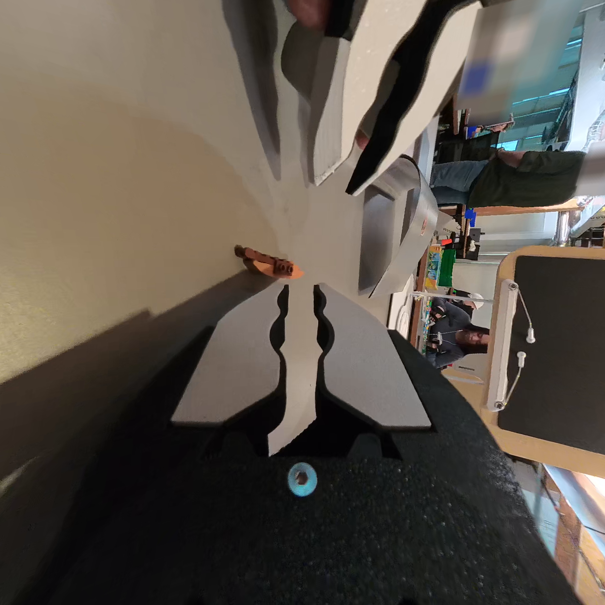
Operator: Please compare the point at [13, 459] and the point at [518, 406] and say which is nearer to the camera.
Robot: the point at [13, 459]
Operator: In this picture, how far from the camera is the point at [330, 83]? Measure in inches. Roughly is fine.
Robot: about 4 inches
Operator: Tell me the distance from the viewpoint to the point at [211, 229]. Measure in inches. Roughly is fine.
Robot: about 5 inches
